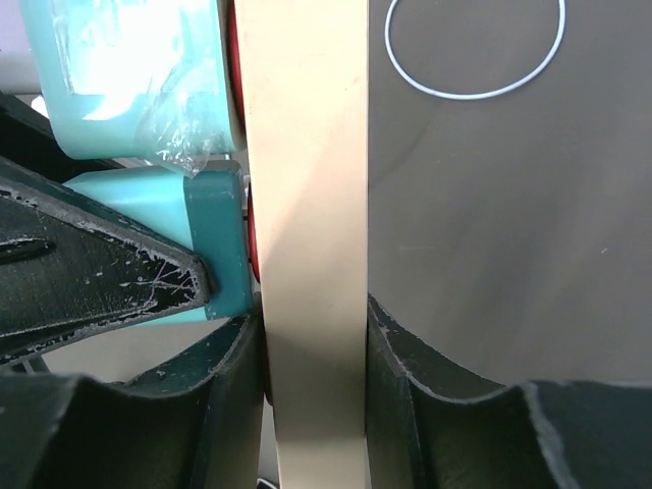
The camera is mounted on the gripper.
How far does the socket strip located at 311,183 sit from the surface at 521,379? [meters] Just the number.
0.189
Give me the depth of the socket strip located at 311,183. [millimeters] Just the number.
95
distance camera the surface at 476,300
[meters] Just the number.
0.240
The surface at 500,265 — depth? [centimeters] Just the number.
23.8
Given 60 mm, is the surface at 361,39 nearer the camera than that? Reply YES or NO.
NO
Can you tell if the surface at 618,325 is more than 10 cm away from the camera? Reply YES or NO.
YES
